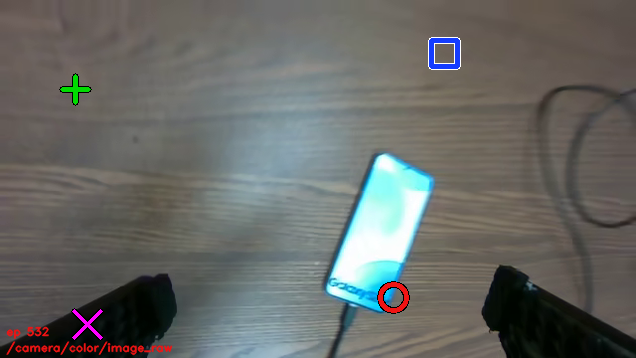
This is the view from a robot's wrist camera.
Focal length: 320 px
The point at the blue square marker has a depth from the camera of 375 mm.
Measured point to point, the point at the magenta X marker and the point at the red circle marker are 329 mm apart.
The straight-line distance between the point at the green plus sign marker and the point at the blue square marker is 374 mm.
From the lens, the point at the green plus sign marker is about 267 mm away.
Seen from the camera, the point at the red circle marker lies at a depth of 352 mm.
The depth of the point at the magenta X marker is 66 mm.
